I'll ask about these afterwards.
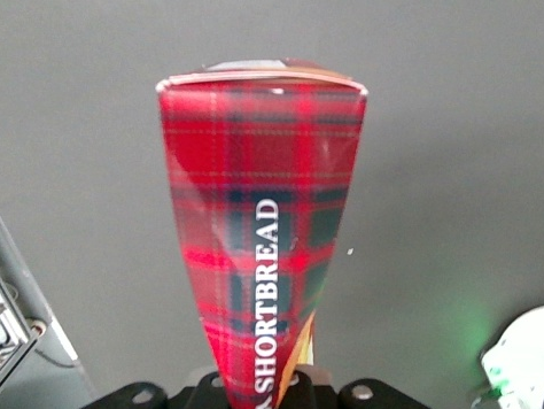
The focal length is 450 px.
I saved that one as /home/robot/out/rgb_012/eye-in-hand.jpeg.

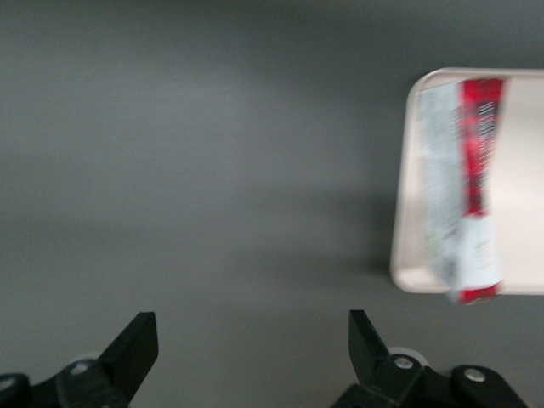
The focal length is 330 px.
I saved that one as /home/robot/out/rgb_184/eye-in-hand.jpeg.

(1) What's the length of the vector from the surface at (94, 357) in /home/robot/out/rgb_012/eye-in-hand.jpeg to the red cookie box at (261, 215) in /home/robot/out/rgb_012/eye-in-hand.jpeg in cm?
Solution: roughly 67.3 cm
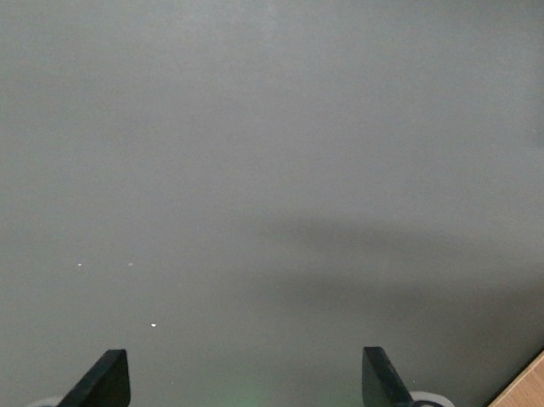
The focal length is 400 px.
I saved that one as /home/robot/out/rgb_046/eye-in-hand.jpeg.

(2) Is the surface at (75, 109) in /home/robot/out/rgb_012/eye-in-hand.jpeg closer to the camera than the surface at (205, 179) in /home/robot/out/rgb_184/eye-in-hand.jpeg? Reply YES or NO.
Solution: NO
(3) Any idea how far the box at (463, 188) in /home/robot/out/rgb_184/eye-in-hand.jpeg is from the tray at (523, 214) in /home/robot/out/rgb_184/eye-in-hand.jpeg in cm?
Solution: roughly 16.8 cm
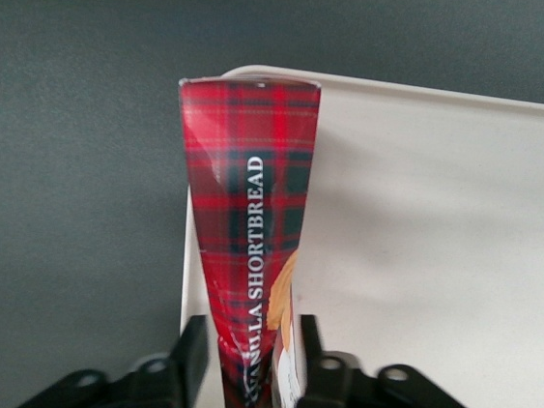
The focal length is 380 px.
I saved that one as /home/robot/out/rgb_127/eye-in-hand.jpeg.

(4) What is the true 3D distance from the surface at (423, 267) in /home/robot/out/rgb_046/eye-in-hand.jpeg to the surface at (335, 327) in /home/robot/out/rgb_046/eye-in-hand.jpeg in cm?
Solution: roughly 16.2 cm
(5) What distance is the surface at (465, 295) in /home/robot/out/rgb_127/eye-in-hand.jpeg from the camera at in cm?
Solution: roughly 24.1 cm
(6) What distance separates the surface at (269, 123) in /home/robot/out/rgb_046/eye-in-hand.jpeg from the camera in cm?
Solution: roughly 55.1 cm
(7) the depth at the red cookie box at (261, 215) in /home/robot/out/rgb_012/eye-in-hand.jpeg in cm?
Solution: roughly 9.7 cm
